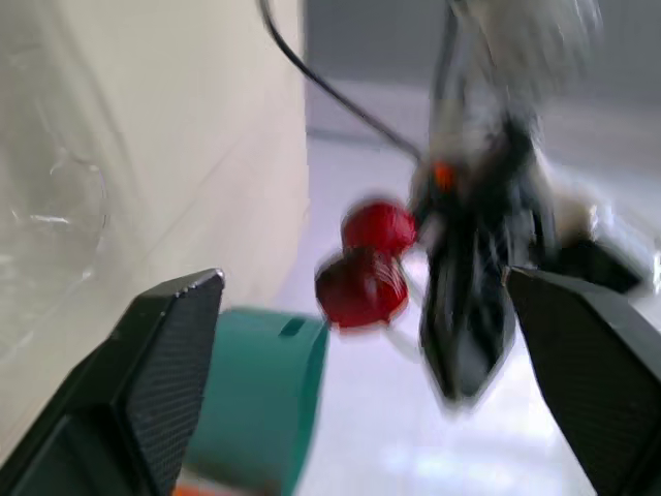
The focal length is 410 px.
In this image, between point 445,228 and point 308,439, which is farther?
point 308,439

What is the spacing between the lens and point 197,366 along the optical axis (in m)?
0.081

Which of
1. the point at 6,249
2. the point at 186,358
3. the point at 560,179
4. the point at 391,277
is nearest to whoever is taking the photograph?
the point at 186,358

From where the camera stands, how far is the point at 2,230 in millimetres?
227

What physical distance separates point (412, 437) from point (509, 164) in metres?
0.727

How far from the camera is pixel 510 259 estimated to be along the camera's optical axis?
0.477ft

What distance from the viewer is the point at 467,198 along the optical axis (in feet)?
0.501

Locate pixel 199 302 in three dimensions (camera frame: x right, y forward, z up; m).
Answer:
(-0.027, 0.083, -0.011)

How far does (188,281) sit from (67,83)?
0.255 metres

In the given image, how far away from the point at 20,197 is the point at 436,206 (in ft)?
0.791

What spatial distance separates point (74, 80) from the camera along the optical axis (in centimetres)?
26.6

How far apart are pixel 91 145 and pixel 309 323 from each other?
0.322 meters

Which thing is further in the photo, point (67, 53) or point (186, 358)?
point (67, 53)

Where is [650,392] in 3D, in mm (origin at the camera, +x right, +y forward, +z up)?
(47, 58, -21)

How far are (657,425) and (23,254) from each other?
0.984 feet

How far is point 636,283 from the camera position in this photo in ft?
0.609

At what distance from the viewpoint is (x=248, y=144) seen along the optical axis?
55.2 cm

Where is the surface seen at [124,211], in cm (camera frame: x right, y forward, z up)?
(-17.0, 32.8, 3.1)

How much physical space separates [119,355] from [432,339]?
103 mm

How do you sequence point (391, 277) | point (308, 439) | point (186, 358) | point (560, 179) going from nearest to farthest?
point (186, 358), point (391, 277), point (560, 179), point (308, 439)

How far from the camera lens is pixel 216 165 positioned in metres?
0.472

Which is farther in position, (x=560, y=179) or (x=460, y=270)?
(x=560, y=179)

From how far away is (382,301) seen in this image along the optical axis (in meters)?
0.135
